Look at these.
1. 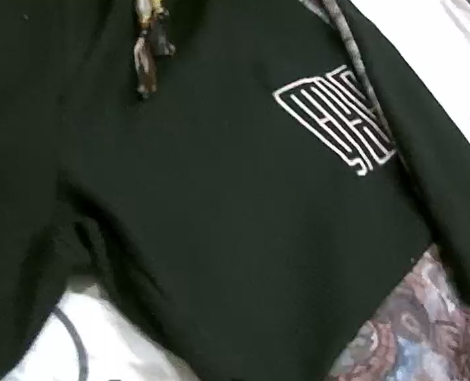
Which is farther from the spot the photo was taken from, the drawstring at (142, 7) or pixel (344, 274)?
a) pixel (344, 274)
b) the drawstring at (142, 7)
b

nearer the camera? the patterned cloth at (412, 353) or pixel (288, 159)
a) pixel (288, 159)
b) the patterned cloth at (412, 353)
b

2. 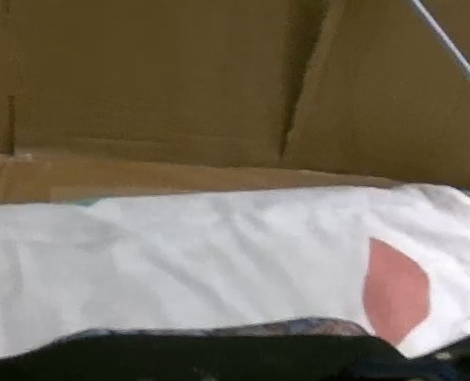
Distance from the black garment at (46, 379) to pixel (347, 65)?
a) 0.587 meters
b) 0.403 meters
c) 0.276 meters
c

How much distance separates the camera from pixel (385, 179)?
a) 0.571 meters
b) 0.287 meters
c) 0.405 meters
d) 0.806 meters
c

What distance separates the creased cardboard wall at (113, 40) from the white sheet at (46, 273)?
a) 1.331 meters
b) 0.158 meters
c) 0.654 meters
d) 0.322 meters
b

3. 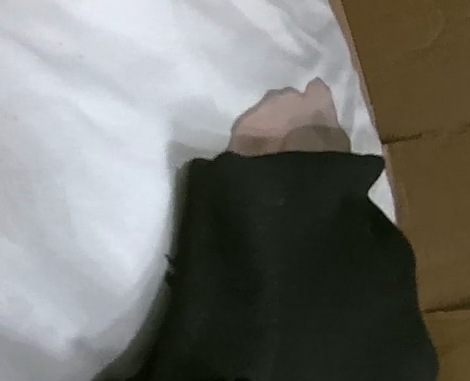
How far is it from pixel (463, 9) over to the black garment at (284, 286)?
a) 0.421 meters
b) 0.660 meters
a

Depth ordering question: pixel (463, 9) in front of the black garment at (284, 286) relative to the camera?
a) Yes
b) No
b

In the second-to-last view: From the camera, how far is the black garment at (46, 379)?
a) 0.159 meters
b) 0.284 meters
a

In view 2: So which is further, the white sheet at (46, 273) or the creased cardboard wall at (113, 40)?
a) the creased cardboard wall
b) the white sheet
a

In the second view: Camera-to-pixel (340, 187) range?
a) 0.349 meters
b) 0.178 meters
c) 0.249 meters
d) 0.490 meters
a

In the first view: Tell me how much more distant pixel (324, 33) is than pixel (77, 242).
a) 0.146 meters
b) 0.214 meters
a

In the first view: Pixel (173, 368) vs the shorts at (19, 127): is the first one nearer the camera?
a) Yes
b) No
a

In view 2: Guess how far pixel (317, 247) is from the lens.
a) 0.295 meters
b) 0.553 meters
a

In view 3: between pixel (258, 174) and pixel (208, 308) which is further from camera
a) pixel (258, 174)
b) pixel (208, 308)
a

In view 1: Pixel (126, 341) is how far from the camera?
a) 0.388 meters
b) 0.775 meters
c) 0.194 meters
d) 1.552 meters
c

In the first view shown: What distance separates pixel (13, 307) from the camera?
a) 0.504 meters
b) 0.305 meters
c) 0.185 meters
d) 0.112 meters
c

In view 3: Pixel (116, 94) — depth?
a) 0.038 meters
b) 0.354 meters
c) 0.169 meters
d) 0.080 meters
c

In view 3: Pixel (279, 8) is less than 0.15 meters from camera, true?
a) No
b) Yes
a

